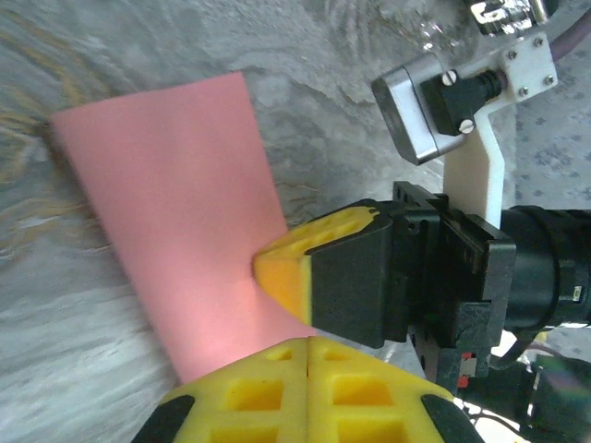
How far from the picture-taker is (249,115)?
17.5 centimetres

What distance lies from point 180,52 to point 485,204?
138 millimetres

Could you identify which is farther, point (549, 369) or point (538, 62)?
point (549, 369)

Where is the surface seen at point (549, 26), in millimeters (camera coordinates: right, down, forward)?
(334, -262, 479)

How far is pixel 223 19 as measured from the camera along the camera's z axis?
0.159 metres

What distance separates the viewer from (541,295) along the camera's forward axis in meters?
0.154

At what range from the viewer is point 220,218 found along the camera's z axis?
6.57 inches

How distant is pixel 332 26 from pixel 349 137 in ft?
0.215

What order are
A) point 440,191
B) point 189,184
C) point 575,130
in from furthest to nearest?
point 575,130, point 440,191, point 189,184

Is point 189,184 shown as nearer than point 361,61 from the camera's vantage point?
Yes

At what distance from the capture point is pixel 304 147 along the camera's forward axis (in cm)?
20.4

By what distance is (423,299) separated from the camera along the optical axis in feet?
0.530

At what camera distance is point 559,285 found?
15.1cm

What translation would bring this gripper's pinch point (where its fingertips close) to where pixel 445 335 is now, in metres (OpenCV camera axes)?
(0.056, 0.010, 0.049)

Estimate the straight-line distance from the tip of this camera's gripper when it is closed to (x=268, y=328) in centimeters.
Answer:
10.7

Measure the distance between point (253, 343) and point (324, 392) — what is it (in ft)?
0.432

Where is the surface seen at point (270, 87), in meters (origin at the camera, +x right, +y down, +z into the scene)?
(-0.015, -0.068, 0.182)

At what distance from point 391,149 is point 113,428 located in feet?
0.774

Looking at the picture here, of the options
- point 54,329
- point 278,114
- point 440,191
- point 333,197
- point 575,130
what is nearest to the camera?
point 54,329

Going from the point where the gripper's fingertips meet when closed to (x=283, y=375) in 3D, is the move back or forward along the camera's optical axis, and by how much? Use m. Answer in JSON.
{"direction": "back", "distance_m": 0.022}

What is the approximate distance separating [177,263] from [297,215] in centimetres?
7.7

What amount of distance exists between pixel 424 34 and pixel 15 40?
279 millimetres

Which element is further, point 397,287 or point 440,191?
point 440,191

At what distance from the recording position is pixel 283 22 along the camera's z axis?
7.26 inches

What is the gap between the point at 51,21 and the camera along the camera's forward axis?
11.5 centimetres

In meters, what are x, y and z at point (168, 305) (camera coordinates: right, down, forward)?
(-0.054, 0.034, 0.149)

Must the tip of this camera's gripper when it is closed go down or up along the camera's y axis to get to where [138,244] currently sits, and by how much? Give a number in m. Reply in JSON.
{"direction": "up", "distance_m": 0.027}
